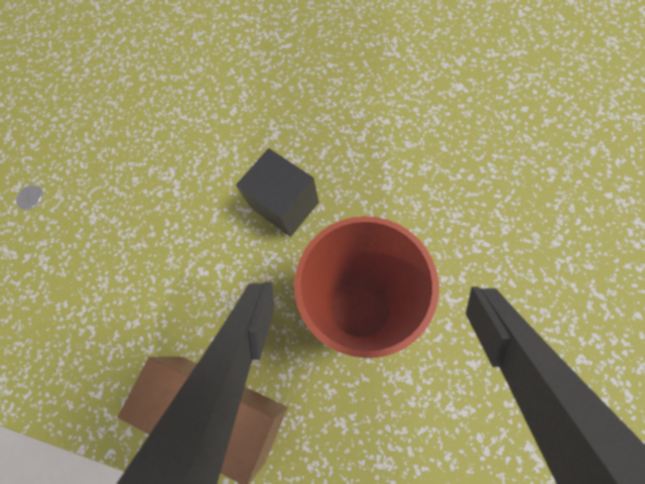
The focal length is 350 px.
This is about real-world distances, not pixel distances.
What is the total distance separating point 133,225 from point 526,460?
32.5 centimetres

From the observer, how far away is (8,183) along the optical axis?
12.19 inches

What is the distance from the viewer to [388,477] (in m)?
0.220

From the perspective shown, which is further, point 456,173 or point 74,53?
point 74,53

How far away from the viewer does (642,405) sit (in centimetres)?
22.1

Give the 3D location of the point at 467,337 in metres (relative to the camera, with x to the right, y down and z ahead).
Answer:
(0.099, 0.065, 0.241)

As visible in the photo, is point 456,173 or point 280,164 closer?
point 280,164

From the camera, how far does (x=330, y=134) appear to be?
0.982 ft

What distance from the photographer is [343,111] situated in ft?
1.002

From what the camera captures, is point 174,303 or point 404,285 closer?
point 404,285

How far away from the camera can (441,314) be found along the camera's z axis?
247 mm

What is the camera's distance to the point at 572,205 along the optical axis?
0.866 feet

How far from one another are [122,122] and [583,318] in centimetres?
40.2

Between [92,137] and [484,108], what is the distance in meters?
0.345

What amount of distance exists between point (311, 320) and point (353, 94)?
0.226 metres

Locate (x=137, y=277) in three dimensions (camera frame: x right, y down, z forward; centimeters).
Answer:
(-14.4, 2.8, 27.3)

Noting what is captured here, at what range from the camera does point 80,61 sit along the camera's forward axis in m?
0.347

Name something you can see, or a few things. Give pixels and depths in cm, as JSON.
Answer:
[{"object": "cup", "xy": [367, 286], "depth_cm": 25.3}, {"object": "coin", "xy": [29, 197], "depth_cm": 30.1}, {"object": "block", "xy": [279, 192], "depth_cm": 23.9}]
